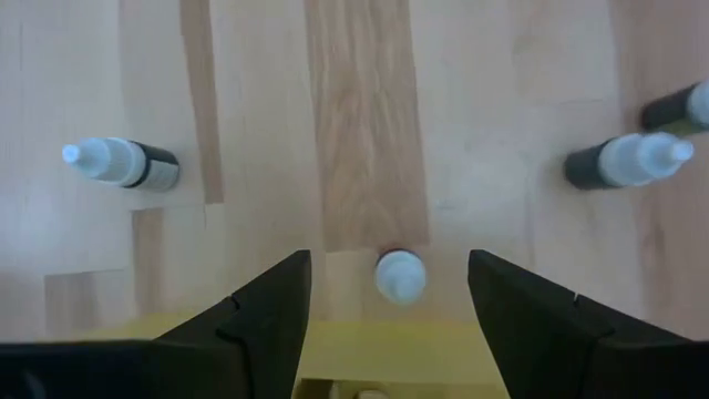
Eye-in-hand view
**How far into the scene is point (605, 204), counting from the camera?
a: 15.4 centimeters
b: 21.9 centimeters**
a

**Work out how far point (444, 355) is from the camera's viewpoint.
a: 30.5 centimeters
b: 15.5 centimeters
c: 59.8 centimeters
d: 7.9 centimeters**
b

**Which one is more in the foreground, point (688, 145) or point (624, 259)?
a: point (624, 259)
b: point (688, 145)**
b

**At what distance from the camera does point (145, 28) appear?
a: 25.0 centimeters
b: 16.6 centimeters
c: 56.7 centimeters
d: 37.6 centimeters**
b

**How far off is point (151, 328) from point (624, 259)?
a: 13.7 centimeters
b: 21.1 centimeters**
b

**Point (63, 247) — depth?
a: 65.5 centimeters
b: 26.0 centimeters
c: 16.4 centimeters
d: 41.3 centimeters**
c

**Depth of point (151, 328) from the viewer?
a: 8.3 centimeters
b: 4.3 centimeters
c: 16.1 centimeters**
c

